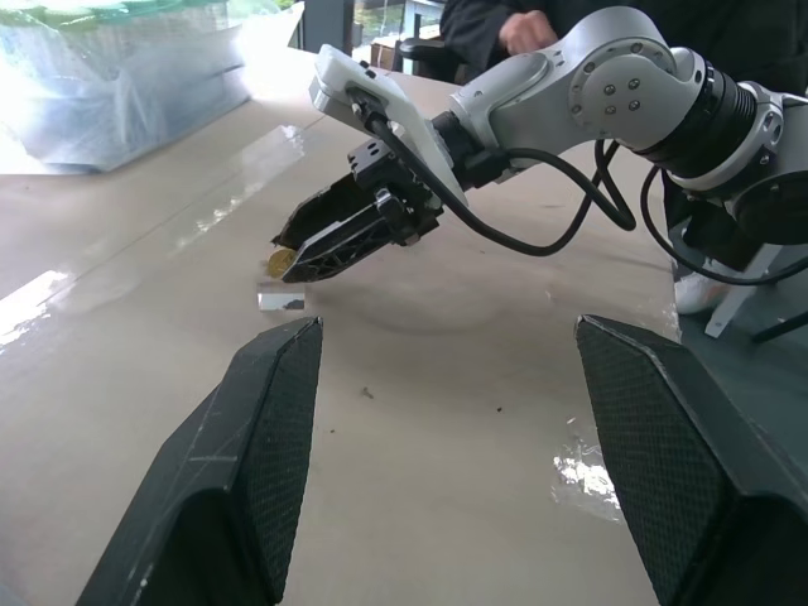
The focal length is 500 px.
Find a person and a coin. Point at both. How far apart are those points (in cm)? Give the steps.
Person: at (506, 24), depth: about 83.1 cm
Coin: at (280, 261), depth: about 29.5 cm
Gap in the image plane: about 50.0 cm
Depth gap = 83.1 - 29.5 = 53.6 cm
Total distance = sqrt(gap in the image plane^2 + depth gap^2) = sqrt(50.0^2 + 53.6^2) = 73.3 cm
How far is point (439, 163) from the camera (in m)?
0.246
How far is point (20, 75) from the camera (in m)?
0.362
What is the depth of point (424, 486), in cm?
22.0
